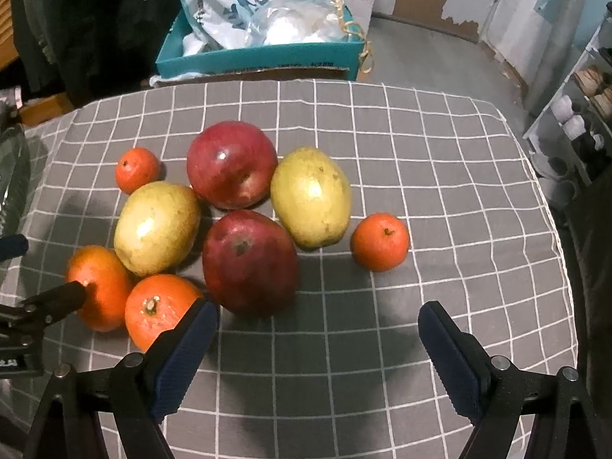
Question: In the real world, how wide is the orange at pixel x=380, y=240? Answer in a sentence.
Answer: The true width of the orange at pixel x=380, y=240 is 4.3 cm.

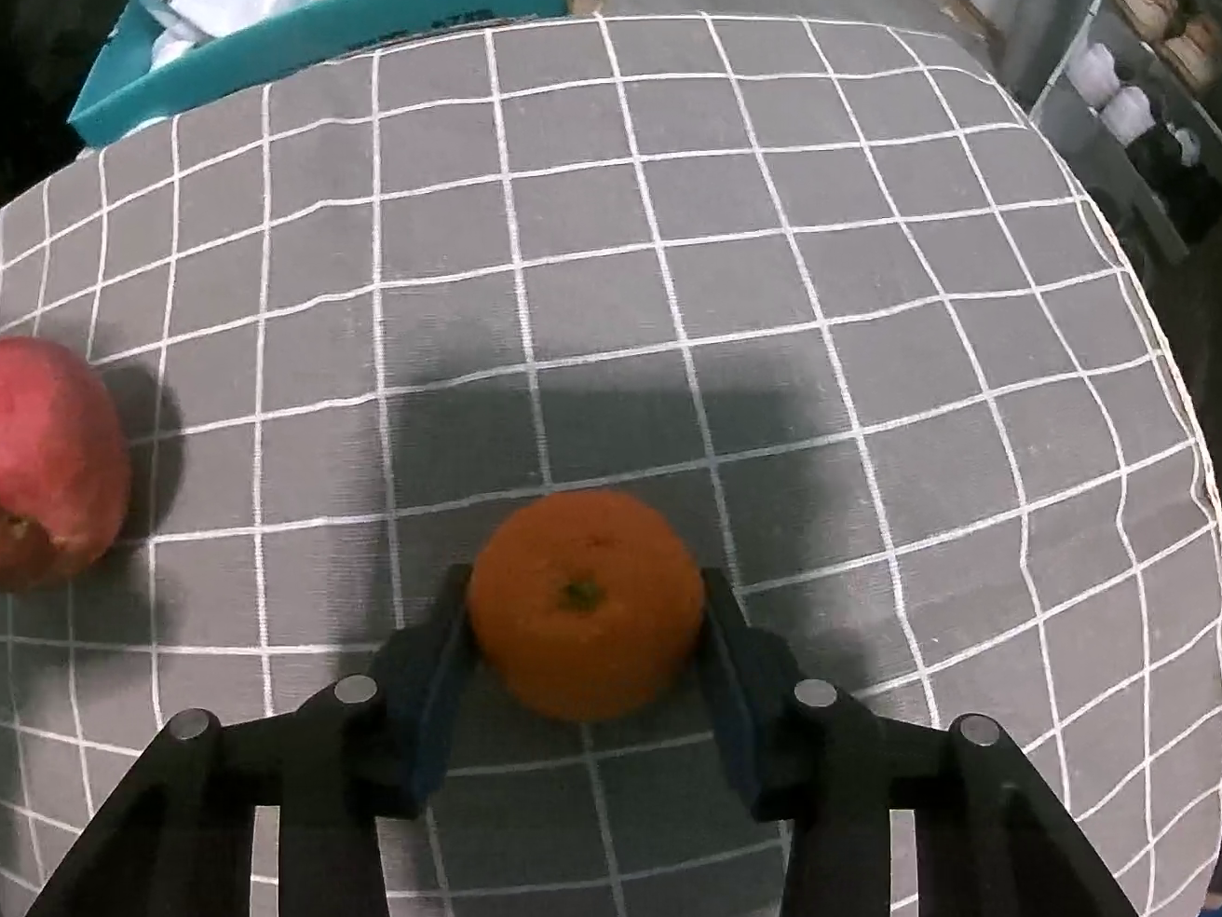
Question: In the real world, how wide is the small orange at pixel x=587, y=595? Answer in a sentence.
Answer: The true width of the small orange at pixel x=587, y=595 is 3.9 cm.

